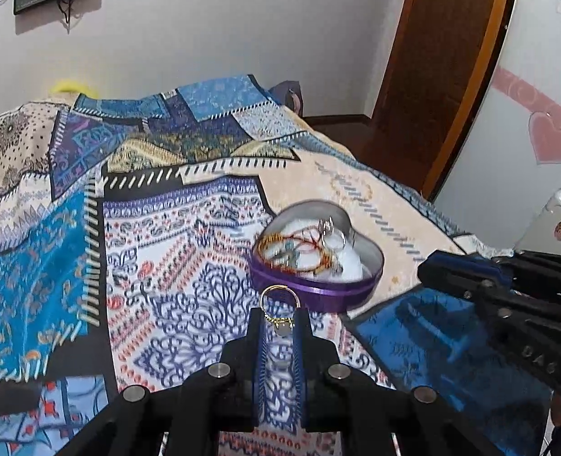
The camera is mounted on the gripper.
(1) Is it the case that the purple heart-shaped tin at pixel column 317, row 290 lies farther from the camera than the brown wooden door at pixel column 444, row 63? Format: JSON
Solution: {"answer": false}
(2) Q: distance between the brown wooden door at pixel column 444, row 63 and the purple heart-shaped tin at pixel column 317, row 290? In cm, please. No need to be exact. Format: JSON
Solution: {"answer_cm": 193}
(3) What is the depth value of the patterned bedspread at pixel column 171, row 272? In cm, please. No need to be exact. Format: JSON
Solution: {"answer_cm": 21}
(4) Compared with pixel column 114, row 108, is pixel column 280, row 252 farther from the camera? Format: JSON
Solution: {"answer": false}
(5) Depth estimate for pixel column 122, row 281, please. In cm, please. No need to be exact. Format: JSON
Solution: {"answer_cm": 19}
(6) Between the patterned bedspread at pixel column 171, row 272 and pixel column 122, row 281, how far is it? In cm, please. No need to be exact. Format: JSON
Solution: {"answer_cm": 4}
